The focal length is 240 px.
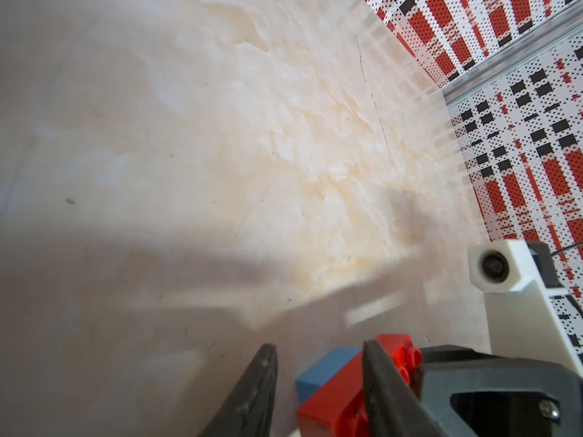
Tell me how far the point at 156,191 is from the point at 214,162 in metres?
0.029

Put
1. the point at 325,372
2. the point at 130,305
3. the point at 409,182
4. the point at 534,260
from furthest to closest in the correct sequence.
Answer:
1. the point at 409,182
2. the point at 534,260
3. the point at 325,372
4. the point at 130,305

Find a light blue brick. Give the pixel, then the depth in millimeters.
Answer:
(327, 369), 119 millimeters

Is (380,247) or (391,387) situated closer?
(391,387)

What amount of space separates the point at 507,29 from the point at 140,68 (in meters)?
0.645

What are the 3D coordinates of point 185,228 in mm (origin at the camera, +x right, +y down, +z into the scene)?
(-43, 4, 107)

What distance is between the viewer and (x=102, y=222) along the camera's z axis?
0.091m

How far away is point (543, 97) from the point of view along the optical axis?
17.21 inches

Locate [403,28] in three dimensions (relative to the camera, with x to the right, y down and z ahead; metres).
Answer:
(0.203, -0.322, 0.420)

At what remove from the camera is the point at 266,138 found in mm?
148

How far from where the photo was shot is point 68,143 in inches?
3.59

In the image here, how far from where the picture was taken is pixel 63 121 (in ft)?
0.303

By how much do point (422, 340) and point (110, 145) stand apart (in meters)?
0.233

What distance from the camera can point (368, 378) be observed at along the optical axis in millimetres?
85

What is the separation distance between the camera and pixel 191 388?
0.304 ft

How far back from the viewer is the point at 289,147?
0.159 m

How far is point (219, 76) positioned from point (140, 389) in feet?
0.446
